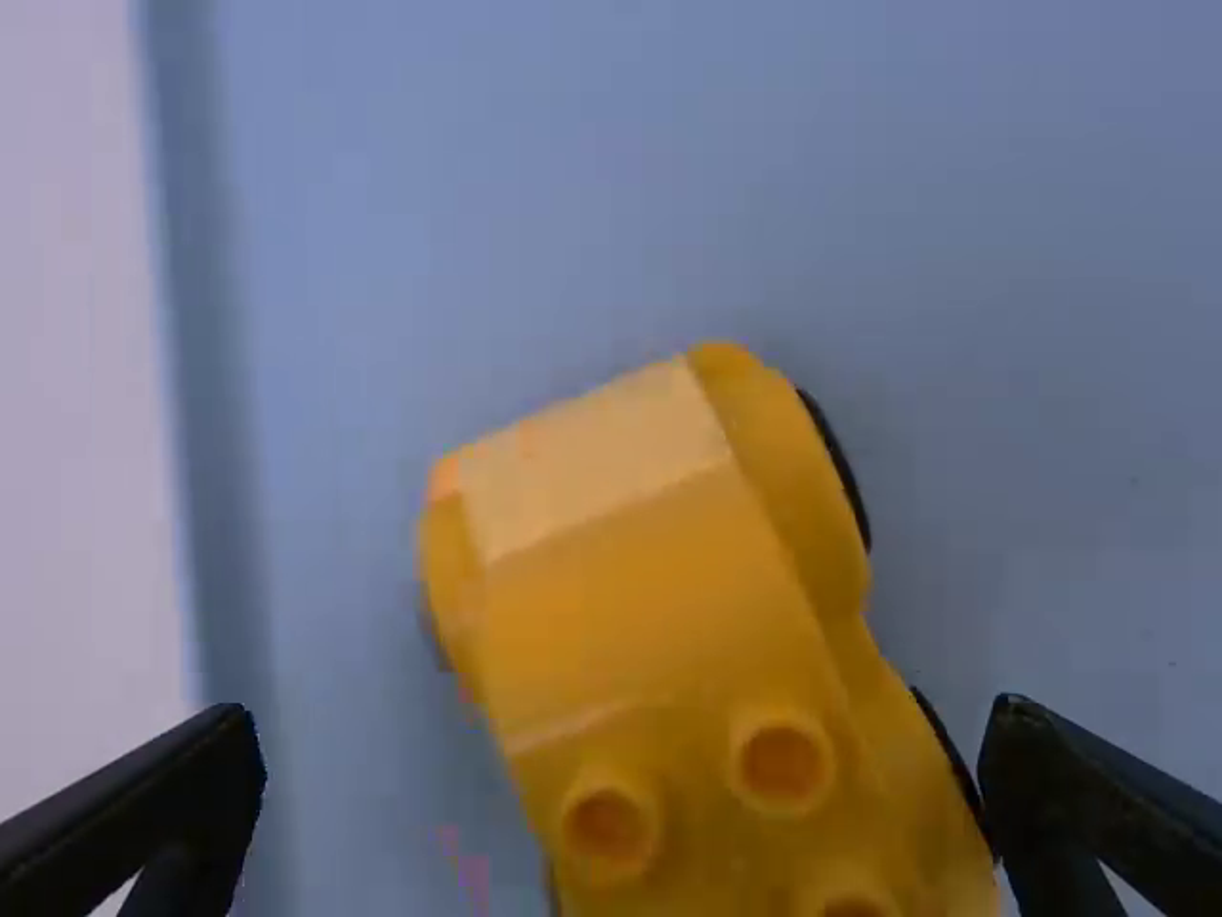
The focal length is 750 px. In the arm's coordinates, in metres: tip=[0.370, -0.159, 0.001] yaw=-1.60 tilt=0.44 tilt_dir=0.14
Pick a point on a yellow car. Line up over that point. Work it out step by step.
Yellow car: at (638, 619)
Spot straight below the gripper: (618, 742)
Gap right in the image ≈ 0.003 m
Gap up in the image ≈ 0.018 m
Image right, in the arm's axes = (cos(yaw), sin(yaw)) = (cos(-1.60), sin(-1.60)) = (-0.029, -1.000)
Image up, in the arm's axes = (-sin(yaw), cos(yaw)) = (1.000, -0.029)
Move = gap right × image right + gap up × image up = 0.003 × (-0.029, -1.000) + 0.018 × (1.000, -0.029) = (0.018, -0.004) m
Goal = tip + move = (0.370, -0.159) + (0.018, -0.004) = (0.388, -0.163) m
Distance to move = √(0.018² + (-0.004)²) = 0.018 m
Lined up before the move (within 0.02 m)? 0.018 < 0.02, so yes
